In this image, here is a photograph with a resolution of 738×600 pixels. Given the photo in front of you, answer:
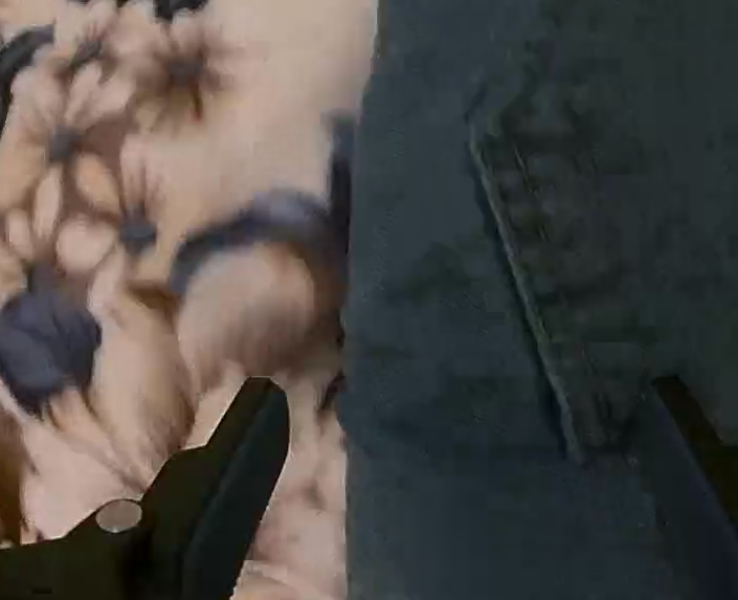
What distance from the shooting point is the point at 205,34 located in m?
0.177

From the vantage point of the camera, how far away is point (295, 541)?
177 mm

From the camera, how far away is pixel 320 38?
175 mm

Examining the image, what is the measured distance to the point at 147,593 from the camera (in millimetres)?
73

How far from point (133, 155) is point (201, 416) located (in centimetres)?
7.7

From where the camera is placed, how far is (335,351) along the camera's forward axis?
0.578 ft

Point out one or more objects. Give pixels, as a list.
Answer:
- blue denim pants (717, 186)

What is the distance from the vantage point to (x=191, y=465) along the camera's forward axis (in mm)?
94

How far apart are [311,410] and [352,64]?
3.81 inches

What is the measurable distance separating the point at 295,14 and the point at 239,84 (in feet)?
0.087

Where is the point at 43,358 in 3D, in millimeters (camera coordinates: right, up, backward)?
(-100, -20, -181)

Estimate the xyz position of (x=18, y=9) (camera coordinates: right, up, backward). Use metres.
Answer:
(-0.122, 0.091, -0.180)

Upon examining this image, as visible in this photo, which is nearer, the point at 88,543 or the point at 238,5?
the point at 88,543

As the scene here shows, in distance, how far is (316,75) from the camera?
175 millimetres

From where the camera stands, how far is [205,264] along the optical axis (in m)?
0.177

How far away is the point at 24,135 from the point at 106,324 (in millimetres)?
66

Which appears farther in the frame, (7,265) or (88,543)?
(7,265)
